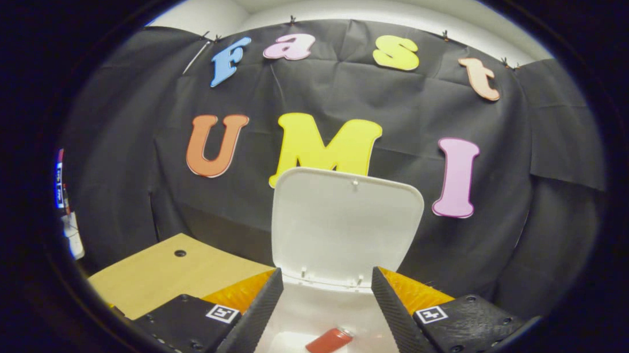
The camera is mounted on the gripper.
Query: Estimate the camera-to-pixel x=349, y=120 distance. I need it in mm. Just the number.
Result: 577
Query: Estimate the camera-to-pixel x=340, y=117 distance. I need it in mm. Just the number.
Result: 582
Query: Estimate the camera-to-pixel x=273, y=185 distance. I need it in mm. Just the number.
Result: 630
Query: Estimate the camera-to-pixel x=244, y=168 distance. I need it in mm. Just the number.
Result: 647
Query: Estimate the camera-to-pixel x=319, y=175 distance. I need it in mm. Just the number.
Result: 213
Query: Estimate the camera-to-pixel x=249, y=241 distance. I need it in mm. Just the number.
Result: 653
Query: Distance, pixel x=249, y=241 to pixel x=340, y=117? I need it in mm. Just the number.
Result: 623
